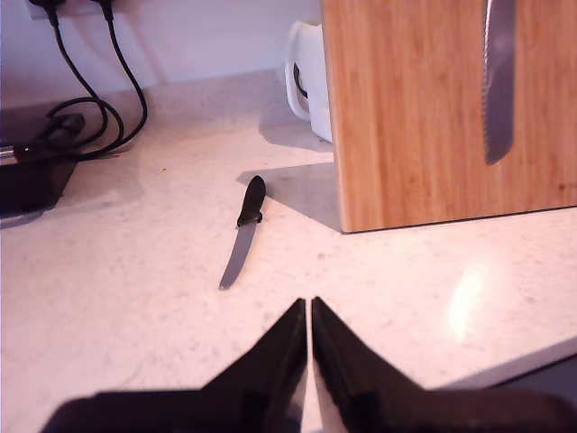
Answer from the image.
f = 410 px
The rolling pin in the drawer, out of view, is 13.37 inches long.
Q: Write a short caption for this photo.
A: Small knife lying on a kitchen counter
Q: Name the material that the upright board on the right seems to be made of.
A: Wood
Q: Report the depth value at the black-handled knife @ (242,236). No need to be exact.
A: 39 cm
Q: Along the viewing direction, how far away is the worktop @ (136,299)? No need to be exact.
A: 32 cm
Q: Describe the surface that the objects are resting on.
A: A pale speckled countertop
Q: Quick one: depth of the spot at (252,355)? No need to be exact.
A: 9 cm
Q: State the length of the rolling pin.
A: 13.37 inches
